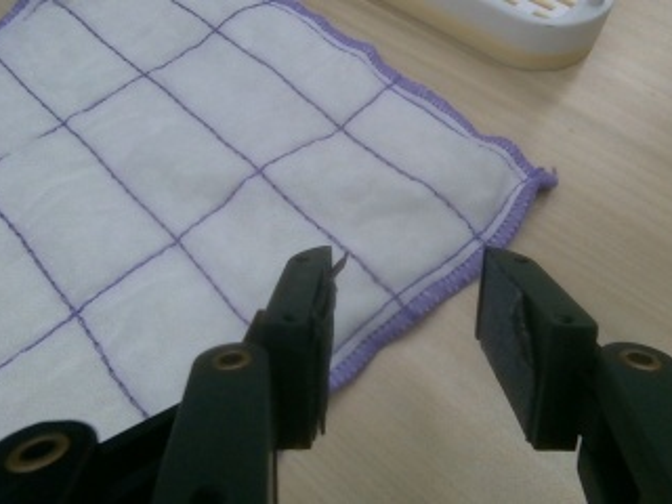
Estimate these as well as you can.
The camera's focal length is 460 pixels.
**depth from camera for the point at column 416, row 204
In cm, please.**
19 centimeters

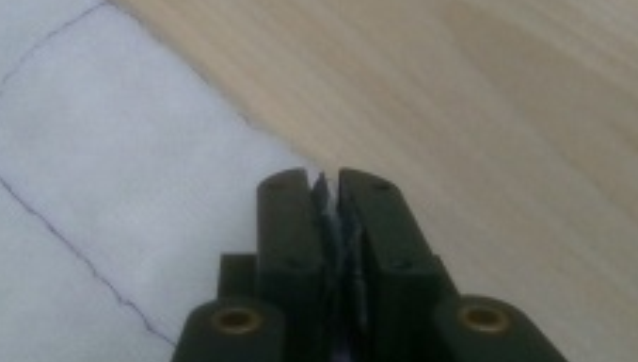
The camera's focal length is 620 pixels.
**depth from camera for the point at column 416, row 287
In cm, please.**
7 centimeters

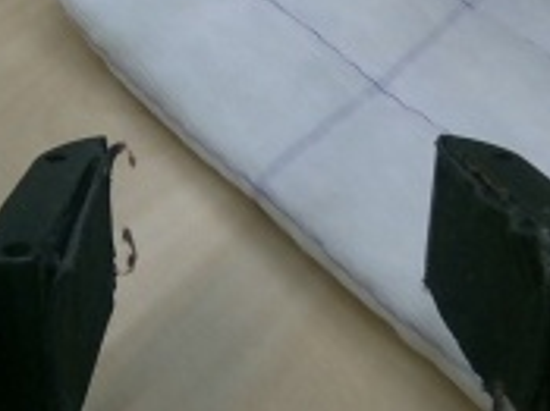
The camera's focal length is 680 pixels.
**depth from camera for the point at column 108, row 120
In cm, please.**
16 centimeters

